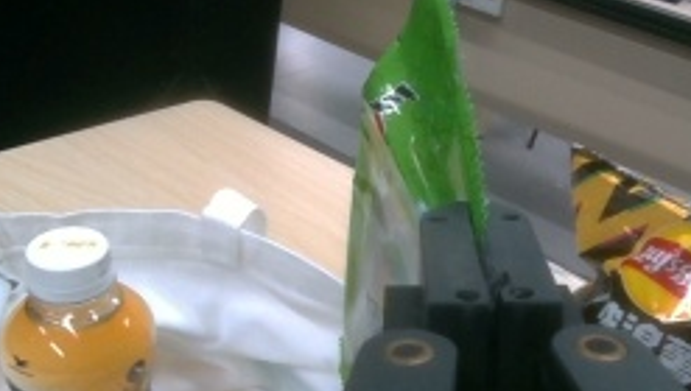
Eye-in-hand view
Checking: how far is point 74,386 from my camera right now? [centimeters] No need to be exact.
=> Maybe 26 cm.
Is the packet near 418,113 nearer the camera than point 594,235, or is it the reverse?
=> The packet near 418,113 is closer.
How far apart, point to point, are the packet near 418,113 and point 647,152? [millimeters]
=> Just about 1570 mm.
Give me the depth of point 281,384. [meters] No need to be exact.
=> The camera is 0.36 m from point 281,384.
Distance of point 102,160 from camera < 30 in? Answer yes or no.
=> Yes
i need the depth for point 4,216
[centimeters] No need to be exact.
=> The camera is 33 cm from point 4,216.
